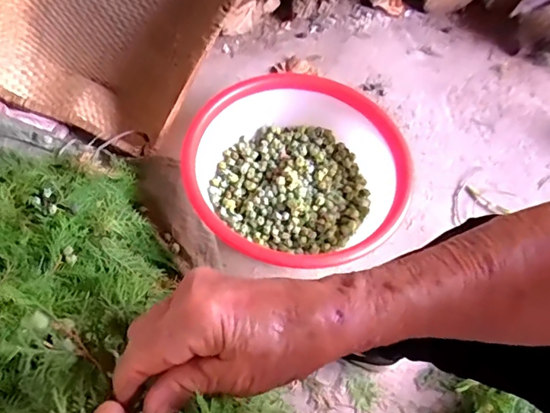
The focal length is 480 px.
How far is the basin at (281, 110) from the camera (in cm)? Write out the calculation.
Edge pixels: (179, 170), (413, 170)
Physical size ≈ 39.3 cm
Apparent size = 413 - 179 = 234 px
Depth = focal length · physical size / apparent size = 480 · 39.3 / 234 = 80.6 cm
